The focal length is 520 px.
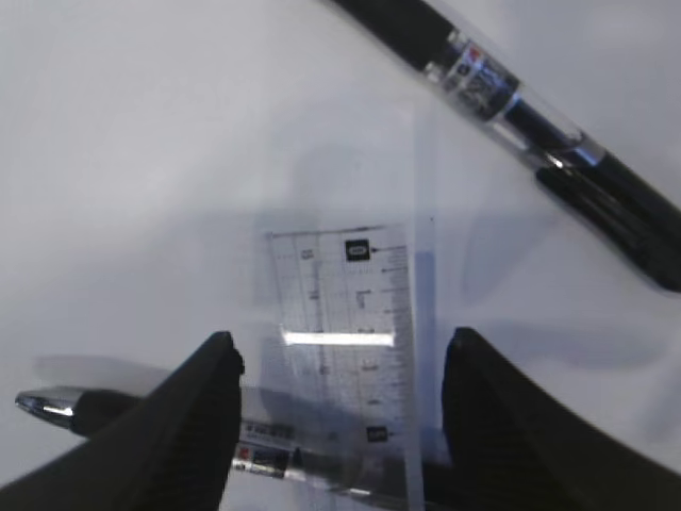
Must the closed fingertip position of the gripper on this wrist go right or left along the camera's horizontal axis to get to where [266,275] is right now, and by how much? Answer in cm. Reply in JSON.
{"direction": "left", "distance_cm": 1.8}

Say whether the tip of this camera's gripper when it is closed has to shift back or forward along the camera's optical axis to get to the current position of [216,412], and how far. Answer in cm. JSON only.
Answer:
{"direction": "back", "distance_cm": 2.3}

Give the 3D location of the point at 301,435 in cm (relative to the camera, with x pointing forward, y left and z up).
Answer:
(14.2, 1.1, -5.4)

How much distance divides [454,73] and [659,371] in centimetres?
9.6

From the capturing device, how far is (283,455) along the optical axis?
0.451 feet

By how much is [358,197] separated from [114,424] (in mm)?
72

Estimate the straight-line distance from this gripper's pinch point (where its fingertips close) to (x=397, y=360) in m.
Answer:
0.014

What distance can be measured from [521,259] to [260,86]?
0.076 meters

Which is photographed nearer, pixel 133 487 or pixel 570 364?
pixel 133 487

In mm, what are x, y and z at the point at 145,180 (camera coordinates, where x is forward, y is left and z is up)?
(127, 48, 13)

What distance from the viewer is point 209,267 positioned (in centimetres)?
13.3

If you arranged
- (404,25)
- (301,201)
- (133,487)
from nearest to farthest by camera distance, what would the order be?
1. (133,487)
2. (404,25)
3. (301,201)

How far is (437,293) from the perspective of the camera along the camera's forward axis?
134mm

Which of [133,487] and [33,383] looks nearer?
[133,487]

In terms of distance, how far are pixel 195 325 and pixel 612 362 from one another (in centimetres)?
11.0

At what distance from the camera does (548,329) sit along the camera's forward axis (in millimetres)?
136

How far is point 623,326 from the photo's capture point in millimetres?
136

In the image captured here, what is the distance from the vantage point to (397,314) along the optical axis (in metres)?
0.115

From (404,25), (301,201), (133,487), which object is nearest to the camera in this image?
(133,487)

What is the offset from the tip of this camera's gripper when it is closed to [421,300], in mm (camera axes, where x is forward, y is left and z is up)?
(14, -22, 9)

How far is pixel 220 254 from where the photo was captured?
132 millimetres

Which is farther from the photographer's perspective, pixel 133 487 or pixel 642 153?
pixel 642 153

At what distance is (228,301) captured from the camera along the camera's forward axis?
0.136 meters

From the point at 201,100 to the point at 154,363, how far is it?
0.232 ft

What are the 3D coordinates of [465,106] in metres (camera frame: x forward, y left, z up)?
(0.116, -0.027, 0.028)

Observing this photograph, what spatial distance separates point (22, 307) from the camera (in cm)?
13.7

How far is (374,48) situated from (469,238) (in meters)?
0.051
